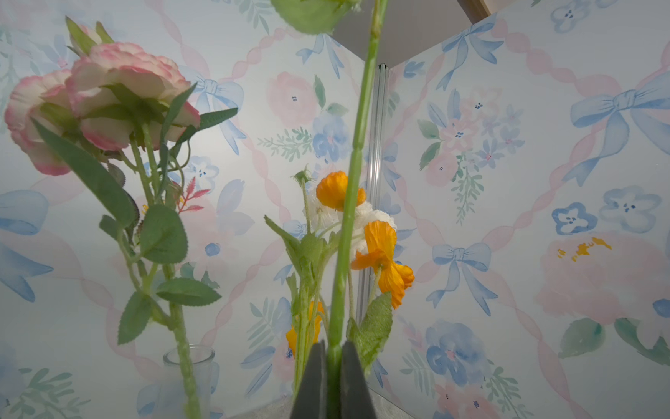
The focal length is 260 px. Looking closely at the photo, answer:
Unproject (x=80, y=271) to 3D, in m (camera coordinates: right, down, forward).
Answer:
(-0.416, 0.094, 0.412)

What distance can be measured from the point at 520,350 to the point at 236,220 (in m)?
0.66

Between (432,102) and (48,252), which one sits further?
(432,102)

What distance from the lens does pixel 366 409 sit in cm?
6.4

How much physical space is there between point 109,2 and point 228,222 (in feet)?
1.37

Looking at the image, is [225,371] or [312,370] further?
[225,371]

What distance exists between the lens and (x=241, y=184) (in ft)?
1.96

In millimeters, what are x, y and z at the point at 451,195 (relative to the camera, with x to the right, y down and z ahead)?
(308, -35, 690)

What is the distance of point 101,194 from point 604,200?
27.30 inches

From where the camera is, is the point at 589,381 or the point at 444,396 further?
the point at 444,396

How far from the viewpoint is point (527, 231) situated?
1.818 feet

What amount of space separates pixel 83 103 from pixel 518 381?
0.77m

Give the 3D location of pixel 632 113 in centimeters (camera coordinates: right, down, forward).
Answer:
(51.8, -15.7, 45.8)

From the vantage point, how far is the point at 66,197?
1.321ft

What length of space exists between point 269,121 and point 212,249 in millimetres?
318

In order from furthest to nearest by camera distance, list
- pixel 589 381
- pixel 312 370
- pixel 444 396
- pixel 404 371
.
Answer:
1. pixel 404 371
2. pixel 444 396
3. pixel 589 381
4. pixel 312 370

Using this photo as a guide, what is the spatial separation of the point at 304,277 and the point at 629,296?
573mm

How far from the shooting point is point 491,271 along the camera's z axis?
59.8cm

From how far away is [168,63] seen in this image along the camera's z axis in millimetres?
182

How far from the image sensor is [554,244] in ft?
1.71

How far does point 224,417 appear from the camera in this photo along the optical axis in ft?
1.82

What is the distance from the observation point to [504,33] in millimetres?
625

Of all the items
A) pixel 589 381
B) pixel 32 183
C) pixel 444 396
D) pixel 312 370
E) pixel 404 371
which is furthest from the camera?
pixel 404 371
